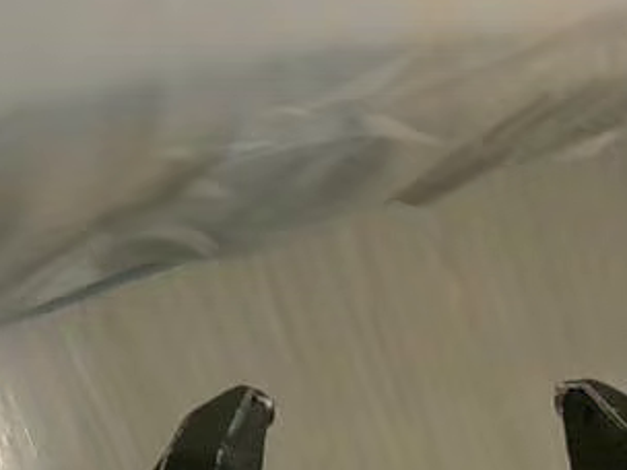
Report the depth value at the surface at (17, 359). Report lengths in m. 0.58 m
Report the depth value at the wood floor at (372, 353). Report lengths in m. 0.80 m
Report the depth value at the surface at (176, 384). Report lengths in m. 0.65 m
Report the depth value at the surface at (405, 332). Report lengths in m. 0.84 m
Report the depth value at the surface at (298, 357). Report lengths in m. 0.74 m
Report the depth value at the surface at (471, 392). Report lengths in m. 0.88 m
